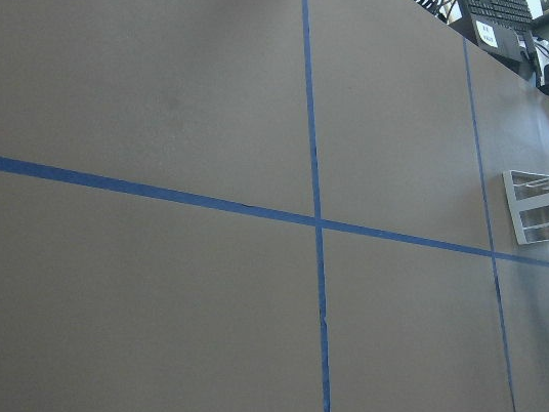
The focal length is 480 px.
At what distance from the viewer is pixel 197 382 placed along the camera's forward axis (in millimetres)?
383

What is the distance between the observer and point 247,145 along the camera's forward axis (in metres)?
0.478

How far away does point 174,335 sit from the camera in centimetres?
38.0

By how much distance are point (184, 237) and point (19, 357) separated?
0.153 meters

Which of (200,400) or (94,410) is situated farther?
(200,400)

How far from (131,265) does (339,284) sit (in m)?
0.238

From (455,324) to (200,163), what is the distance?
430 mm

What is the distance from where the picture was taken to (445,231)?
68.6 centimetres

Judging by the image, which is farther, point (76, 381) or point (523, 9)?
point (523, 9)

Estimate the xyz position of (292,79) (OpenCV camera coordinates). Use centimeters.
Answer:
(2.0, -14.3, 54.5)

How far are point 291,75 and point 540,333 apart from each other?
0.630m

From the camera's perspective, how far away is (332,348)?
489 mm

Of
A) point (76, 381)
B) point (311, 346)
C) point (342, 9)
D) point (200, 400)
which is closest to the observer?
point (76, 381)

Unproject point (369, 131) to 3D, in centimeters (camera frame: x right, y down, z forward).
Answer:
(12.2, -9.6, 62.1)

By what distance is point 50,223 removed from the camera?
338mm

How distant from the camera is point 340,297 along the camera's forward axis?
1.687ft

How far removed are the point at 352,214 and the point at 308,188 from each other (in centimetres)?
7.3

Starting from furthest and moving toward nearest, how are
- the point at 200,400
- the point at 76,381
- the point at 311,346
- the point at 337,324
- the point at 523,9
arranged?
the point at 523,9 > the point at 337,324 > the point at 311,346 > the point at 200,400 > the point at 76,381

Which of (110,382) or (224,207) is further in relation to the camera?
(224,207)

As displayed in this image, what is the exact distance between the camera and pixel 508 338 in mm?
736

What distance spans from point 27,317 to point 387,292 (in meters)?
0.395

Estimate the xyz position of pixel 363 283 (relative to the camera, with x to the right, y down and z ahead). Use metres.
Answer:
(0.101, 0.089, 0.544)

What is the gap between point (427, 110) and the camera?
0.731 m
